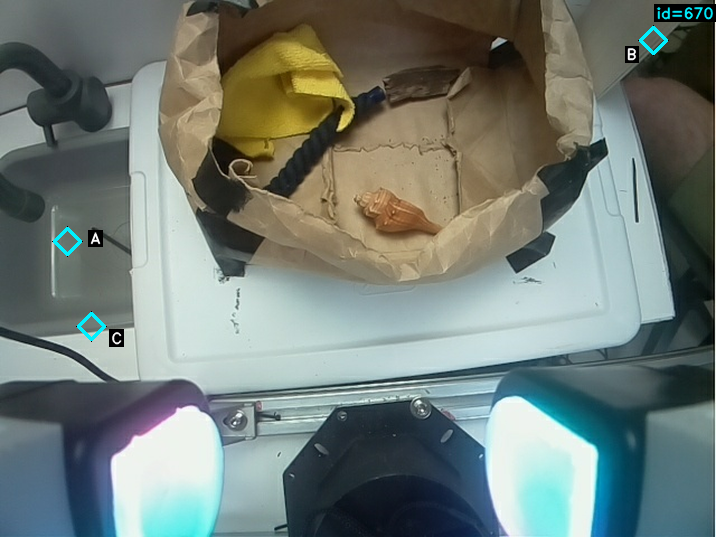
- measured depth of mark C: 0.310 m
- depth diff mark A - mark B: 0.161 m
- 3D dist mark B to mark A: 0.553 m
